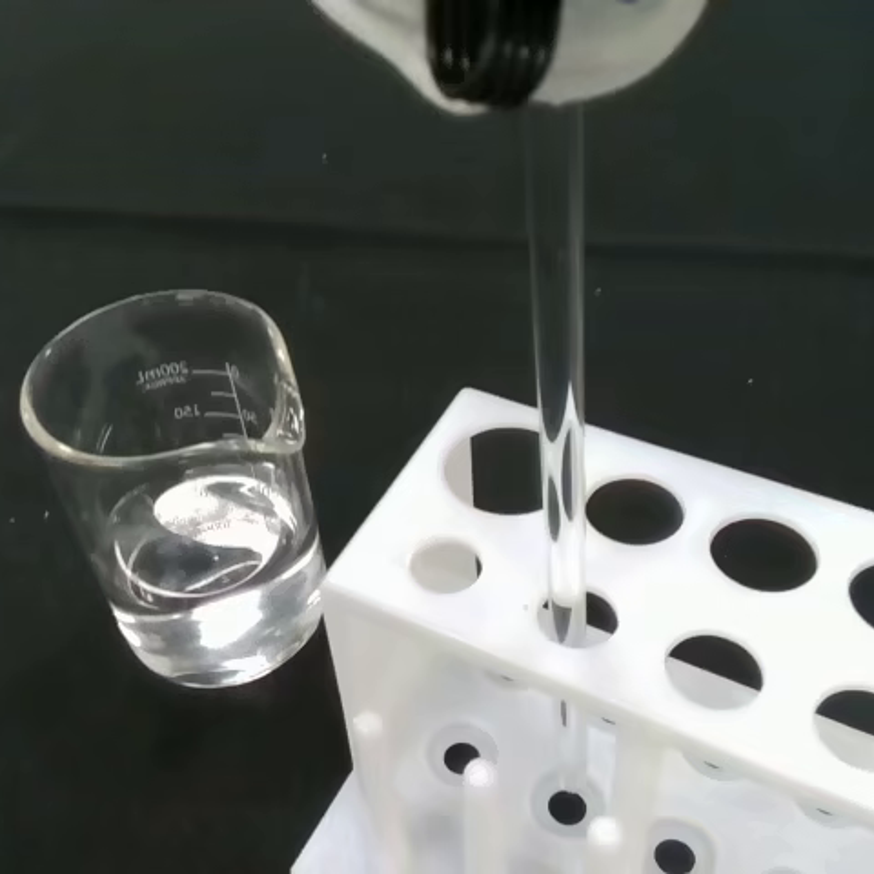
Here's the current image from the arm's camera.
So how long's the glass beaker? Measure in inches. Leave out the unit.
4.5
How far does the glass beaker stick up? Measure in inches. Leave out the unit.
3.9
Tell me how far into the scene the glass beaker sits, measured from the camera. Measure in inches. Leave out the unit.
13.1
